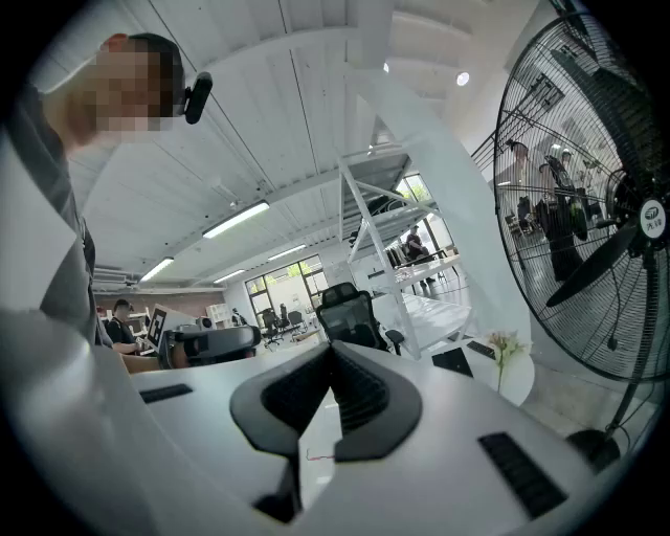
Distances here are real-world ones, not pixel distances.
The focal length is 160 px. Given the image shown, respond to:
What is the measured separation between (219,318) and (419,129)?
19.545 ft

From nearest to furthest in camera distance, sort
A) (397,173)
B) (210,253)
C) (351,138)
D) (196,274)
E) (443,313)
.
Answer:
(443,313), (397,173), (351,138), (210,253), (196,274)

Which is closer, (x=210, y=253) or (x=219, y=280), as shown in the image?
(x=210, y=253)

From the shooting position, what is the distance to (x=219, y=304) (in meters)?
4.28

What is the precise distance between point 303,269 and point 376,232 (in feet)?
12.21

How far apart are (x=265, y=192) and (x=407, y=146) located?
2271 millimetres

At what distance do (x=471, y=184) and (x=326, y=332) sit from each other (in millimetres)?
1496

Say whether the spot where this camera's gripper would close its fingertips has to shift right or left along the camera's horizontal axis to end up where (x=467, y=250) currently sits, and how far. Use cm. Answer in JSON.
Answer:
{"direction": "right", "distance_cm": 74.3}

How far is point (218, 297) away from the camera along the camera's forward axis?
4.40 meters

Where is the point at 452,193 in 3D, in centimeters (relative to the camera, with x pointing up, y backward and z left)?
(38.9, -69.2, -62.8)

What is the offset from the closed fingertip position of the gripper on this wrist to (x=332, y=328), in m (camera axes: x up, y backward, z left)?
(-0.523, -1.294, 0.022)

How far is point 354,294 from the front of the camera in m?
1.47

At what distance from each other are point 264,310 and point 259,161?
380.7 centimetres

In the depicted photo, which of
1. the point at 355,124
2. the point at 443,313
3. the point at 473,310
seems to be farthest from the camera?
the point at 355,124

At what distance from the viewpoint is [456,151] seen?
56.2 cm

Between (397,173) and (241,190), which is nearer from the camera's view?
(397,173)

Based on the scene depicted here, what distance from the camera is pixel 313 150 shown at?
189.9 cm

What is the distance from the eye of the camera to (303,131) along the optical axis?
1.54 m

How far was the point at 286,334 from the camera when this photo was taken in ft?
14.03

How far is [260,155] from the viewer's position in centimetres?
165.7

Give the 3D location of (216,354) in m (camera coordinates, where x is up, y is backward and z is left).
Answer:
(-0.103, -0.144, 0.139)

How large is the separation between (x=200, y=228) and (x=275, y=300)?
8.782ft

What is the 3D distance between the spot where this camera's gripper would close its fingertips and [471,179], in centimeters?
91.5

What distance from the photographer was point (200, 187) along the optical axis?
1.65 meters

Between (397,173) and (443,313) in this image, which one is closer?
(443,313)

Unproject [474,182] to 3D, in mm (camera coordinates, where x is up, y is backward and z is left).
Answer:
(388, -547, -650)

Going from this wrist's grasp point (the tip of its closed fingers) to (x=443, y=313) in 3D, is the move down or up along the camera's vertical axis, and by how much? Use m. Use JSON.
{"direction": "down", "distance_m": 0.342}
